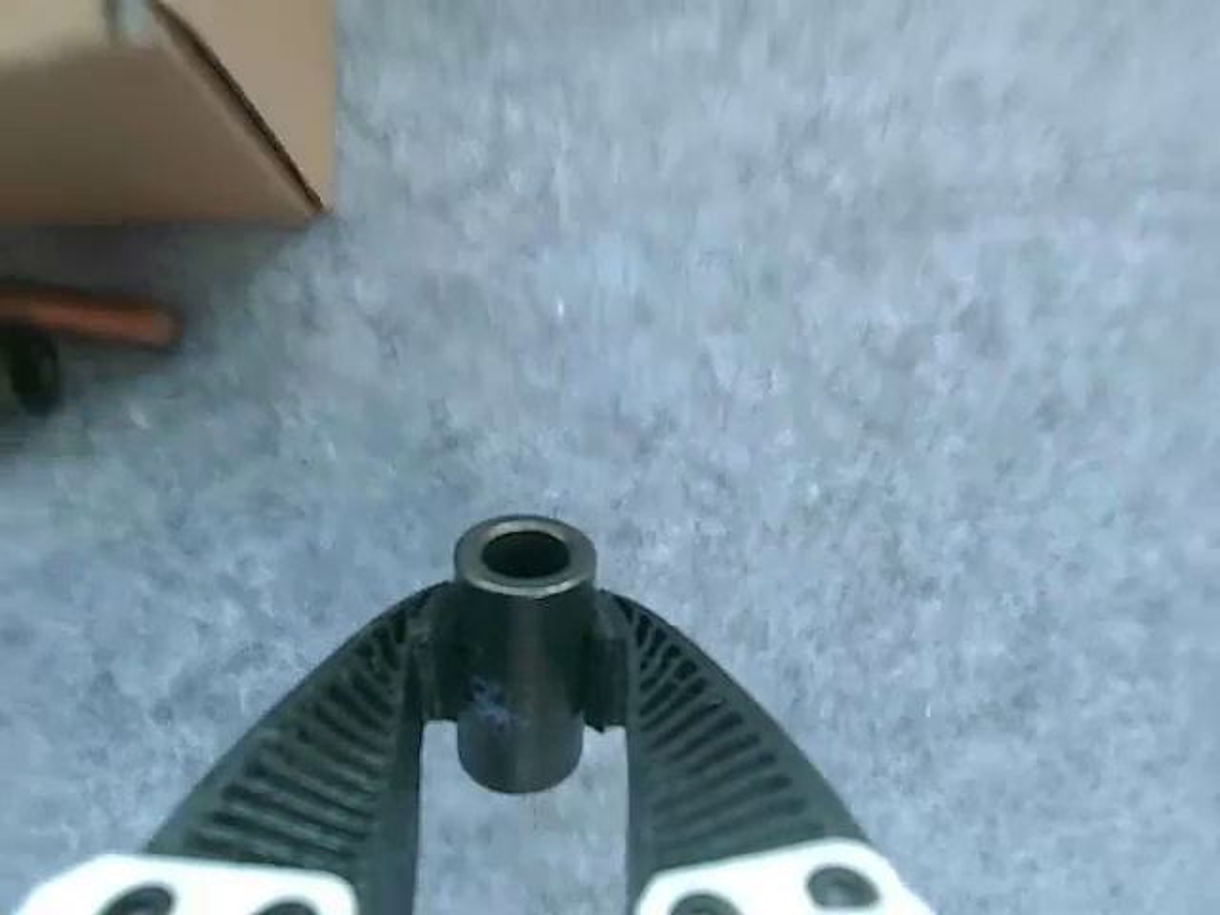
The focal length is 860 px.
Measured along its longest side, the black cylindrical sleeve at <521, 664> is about 3.8 cm.
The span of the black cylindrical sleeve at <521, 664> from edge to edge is 1.6 cm.
